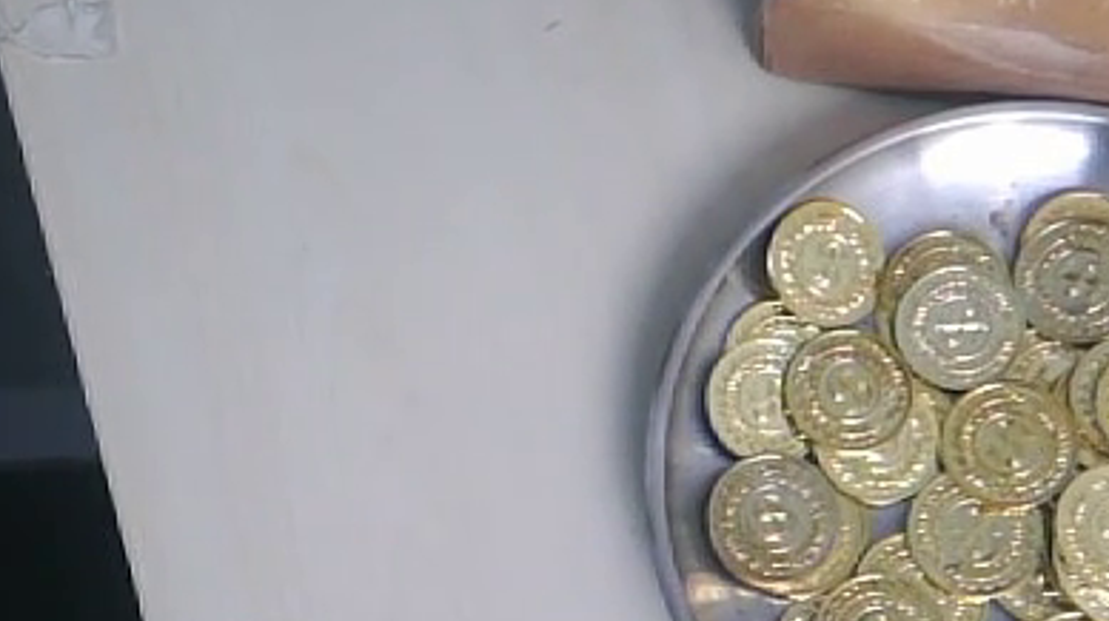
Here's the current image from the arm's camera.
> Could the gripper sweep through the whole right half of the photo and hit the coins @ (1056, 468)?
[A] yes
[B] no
A
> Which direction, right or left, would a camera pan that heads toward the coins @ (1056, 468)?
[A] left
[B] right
B
